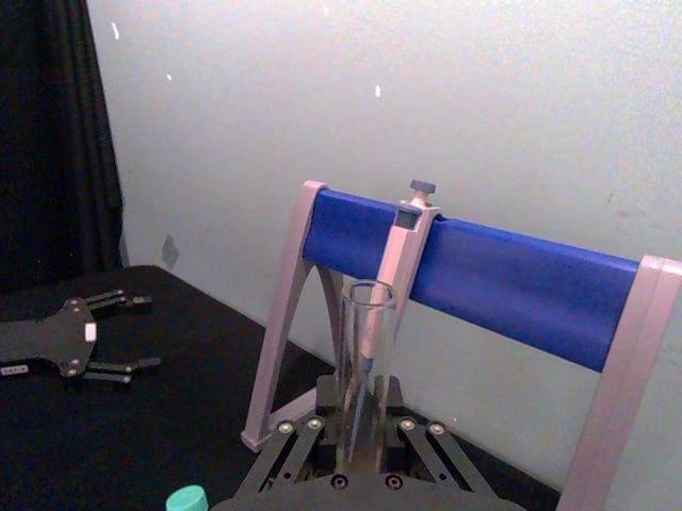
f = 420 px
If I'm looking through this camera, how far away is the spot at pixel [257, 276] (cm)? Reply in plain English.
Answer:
From where the picture was taken, the spot at pixel [257, 276] is about 67.3 cm away.
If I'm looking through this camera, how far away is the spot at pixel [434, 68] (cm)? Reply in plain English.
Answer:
From where the picture was taken, the spot at pixel [434, 68] is about 40.8 cm away.
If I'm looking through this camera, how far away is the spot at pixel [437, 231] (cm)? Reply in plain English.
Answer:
From where the picture was taken, the spot at pixel [437, 231] is about 31.4 cm away.
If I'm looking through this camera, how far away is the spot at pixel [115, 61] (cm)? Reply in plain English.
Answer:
From where the picture was taken, the spot at pixel [115, 61] is about 81.5 cm away.
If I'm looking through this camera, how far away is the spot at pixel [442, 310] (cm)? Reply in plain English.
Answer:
From where the picture was taken, the spot at pixel [442, 310] is about 31.1 cm away.
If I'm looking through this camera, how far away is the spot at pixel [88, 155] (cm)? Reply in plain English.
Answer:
From where the picture was taken, the spot at pixel [88, 155] is about 88.8 cm away.
